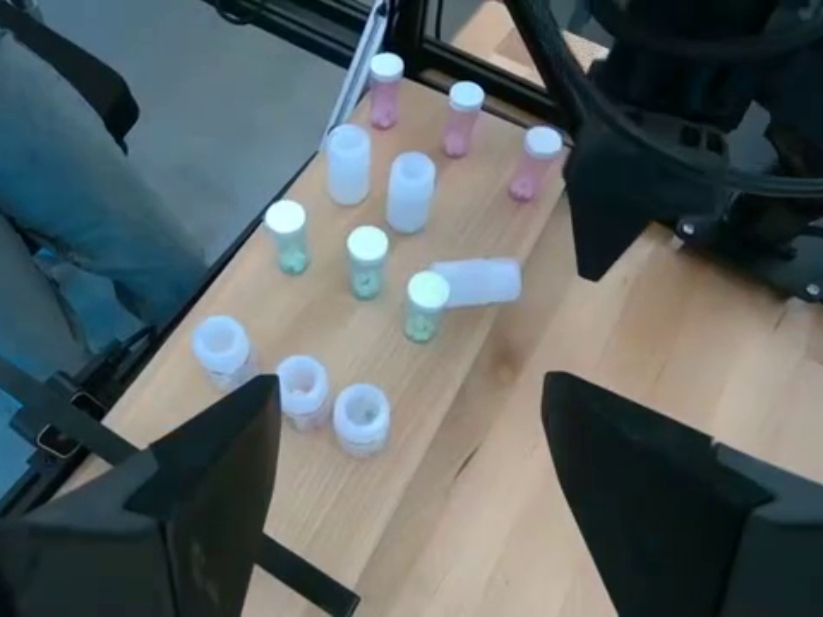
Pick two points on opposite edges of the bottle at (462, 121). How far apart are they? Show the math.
Physical span: about 6.6 cm
Edge pixels: (457, 156), (469, 81)
Apparent span = sqrt((469 - 457)^2 + (156 - 81)^2) = 76 px
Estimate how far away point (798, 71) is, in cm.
22.3
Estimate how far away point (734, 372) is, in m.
0.45
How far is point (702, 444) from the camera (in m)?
0.07
